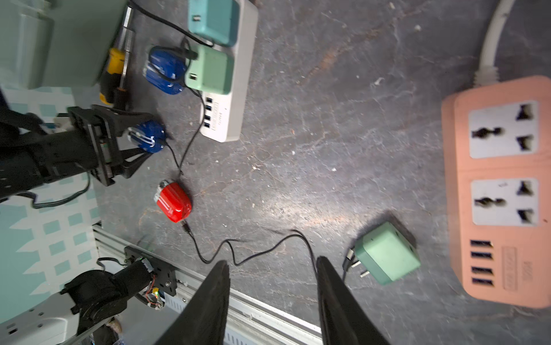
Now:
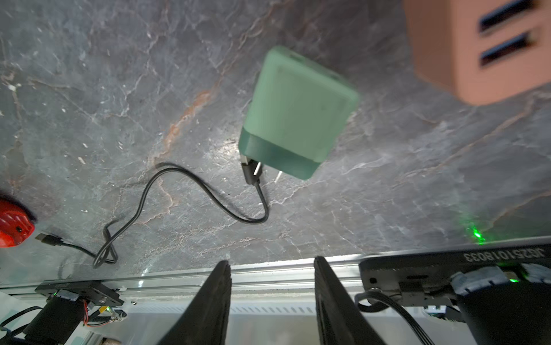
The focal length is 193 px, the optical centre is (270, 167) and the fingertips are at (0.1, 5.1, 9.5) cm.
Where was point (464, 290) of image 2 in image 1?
out of view
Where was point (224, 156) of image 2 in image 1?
[333, 246]
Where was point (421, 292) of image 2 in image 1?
out of view
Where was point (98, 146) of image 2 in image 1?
[269, 205]
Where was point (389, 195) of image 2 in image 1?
[423, 323]
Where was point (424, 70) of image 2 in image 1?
[453, 267]
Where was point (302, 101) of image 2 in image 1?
[395, 253]
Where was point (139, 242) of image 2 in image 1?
[237, 260]
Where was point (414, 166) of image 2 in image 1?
[442, 312]
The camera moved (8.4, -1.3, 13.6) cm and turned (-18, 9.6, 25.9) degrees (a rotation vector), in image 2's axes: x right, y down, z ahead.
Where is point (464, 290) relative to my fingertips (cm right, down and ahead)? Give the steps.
Same point in image 1: out of view, so can't triangulate
Estimated depth ≈ 14.9 cm
Right of the camera ≈ 15.0 cm
Down from the camera ≈ 8.9 cm
Offset = (right, down, depth) - fingertips = (15.0, 8.9, 14.9) - (0.1, 5.1, 9.5) = (14.9, 3.8, 5.4) cm
Would closing now pinch that exact spot? no
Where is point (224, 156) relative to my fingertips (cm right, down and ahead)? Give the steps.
Same point in image 1: (333, 246)
Lens distortion: small
With the camera's turn undone = (333, 246) rotated by (18, -9.6, -25.9) degrees = (310, 157)
Disparity in x = 310 - 224 = 86 px
Pixels from centre = 310 - 270 = 40 px
Depth = (focal length * move right - pixels from centre * move ahead) / disparity = (193 * 8.4 - 40 * 13.6) / 86 = (1621.2 - 544) / 86 = 1077.2 / 86 = 12.5 cm
Right of the camera = (x - centre x) * depth / focal length = (224 - 270) * 12.5 / 193 = -3.0 cm
Down from the camera = (y - centre y) * depth / focal length = (156 - 167) * 12.5 / 193 = -0.7 cm
Offset = (right, down, depth) - fingertips = (-3.0, -0.7, 12.5) - (0.1, 5.1, 9.5) = (-3.1, -5.8, 3.0) cm
Would closing now pinch that exact spot? no
